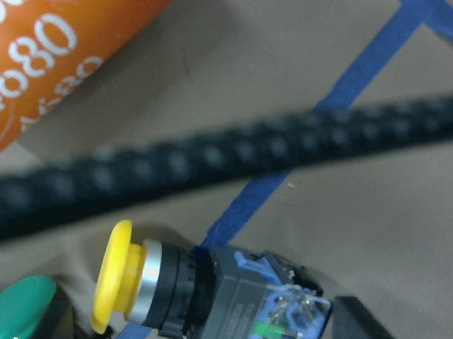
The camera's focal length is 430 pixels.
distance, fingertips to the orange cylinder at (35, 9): 12 cm
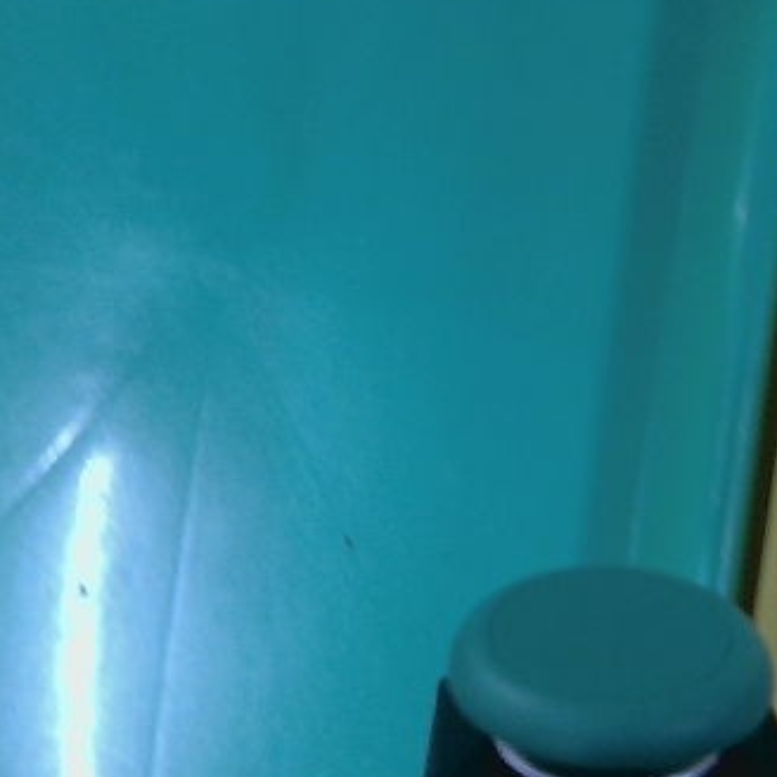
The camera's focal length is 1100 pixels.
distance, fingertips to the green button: 2 cm
